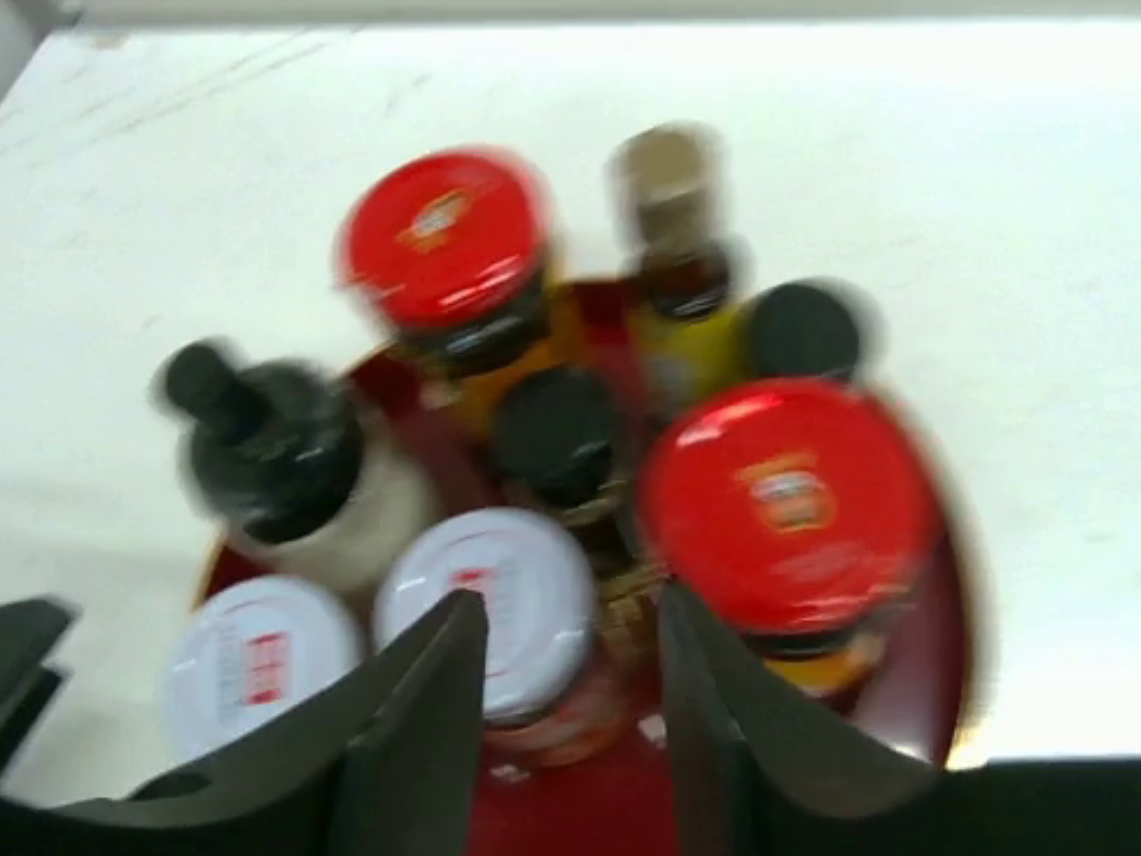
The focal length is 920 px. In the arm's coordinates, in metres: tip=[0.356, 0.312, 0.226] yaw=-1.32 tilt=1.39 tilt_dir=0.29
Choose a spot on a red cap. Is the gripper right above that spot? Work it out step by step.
Red cap: at (785, 507)
Where the gripper would land: (707, 818)
Offset right in the picture: about 0.037 m
Offset up in the picture: about 0.046 m
Picture right, in the arm's axes = (cos(yaw), sin(yaw)) = (cos(-1.32), sin(-1.32)) = (0.248, -0.969)
Picture up, in the arm's axes = (-sin(yaw), cos(yaw)) = (0.969, 0.248)
Move = offset right * picture right + offset up * picture up = 0.037 * (0.248, -0.969) + 0.046 * (0.969, 0.248) = (0.054, -0.024) m
Goal = tip + move = (0.356, 0.312) + (0.054, -0.024) = (0.410, 0.288) m
Distance to move = sqrt(0.054^2 + (-0.024)^2) = 0.059 m
Lined up (within 0.02 m)? 0.059 >= 0.02, so no
